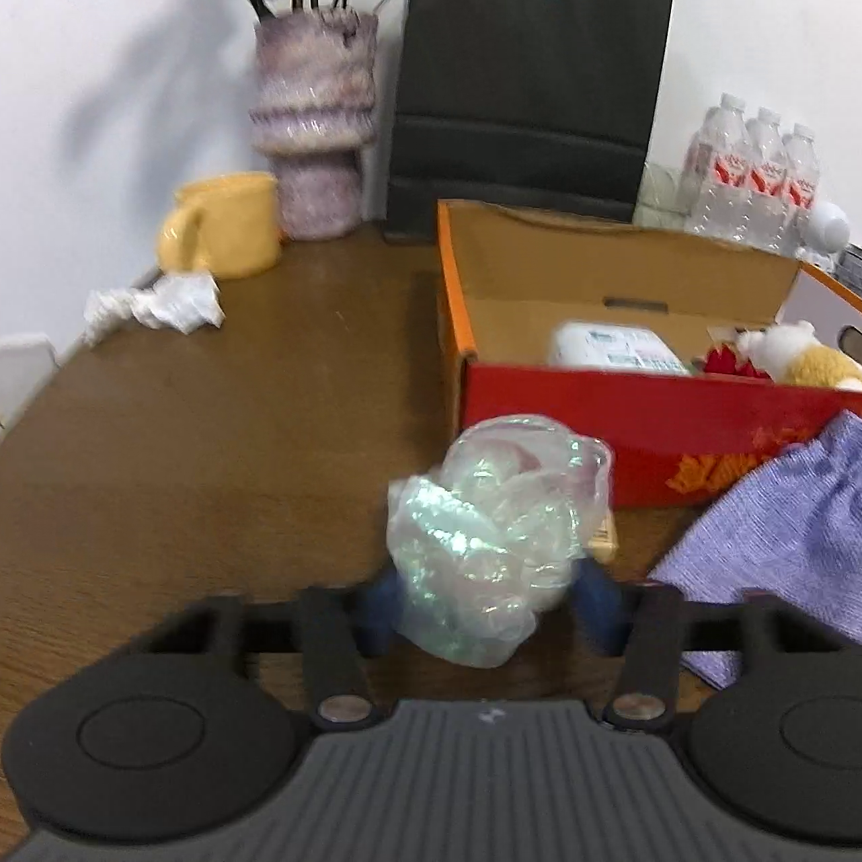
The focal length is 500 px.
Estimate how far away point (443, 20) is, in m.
0.344
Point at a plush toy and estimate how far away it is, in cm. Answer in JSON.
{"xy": [813, 364], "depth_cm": 23.8}
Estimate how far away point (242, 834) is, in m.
0.034
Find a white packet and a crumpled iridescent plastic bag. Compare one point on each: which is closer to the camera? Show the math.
White packet: at (614, 347), depth: about 23.2 cm
Crumpled iridescent plastic bag: at (496, 533), depth: about 12.8 cm
Depths: 12.8 < 23.2
Closer to the camera: crumpled iridescent plastic bag
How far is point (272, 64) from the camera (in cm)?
33.3
